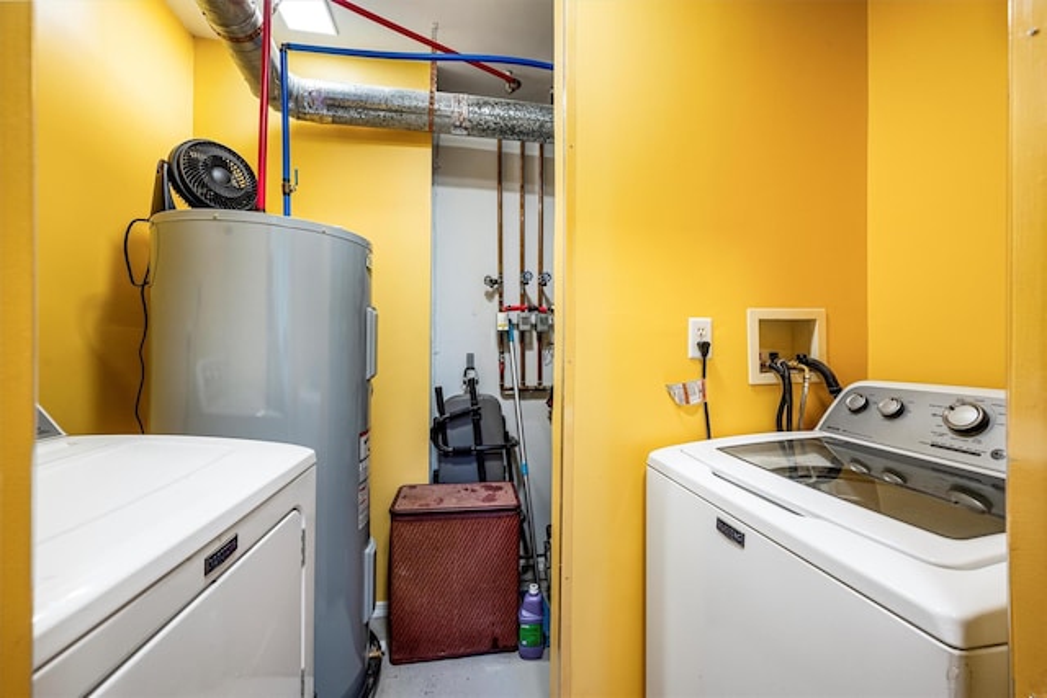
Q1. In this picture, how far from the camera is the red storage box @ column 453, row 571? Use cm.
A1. 150 centimeters

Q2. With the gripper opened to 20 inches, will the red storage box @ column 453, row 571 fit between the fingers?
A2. Yes

